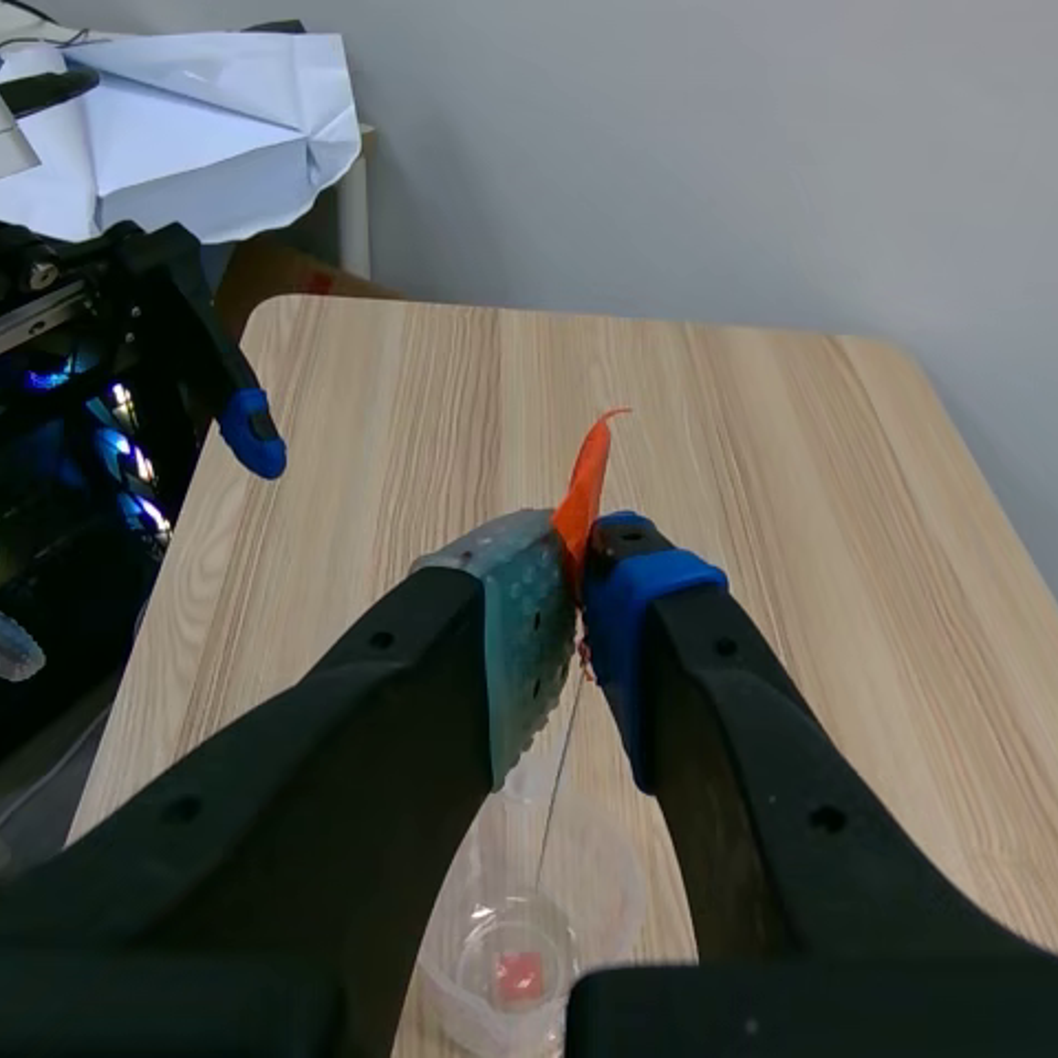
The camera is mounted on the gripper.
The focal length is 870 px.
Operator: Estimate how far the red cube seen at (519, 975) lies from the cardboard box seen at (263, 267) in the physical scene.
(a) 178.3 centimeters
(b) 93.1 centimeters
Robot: b
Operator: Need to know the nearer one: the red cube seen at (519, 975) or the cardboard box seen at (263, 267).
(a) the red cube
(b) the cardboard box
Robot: a
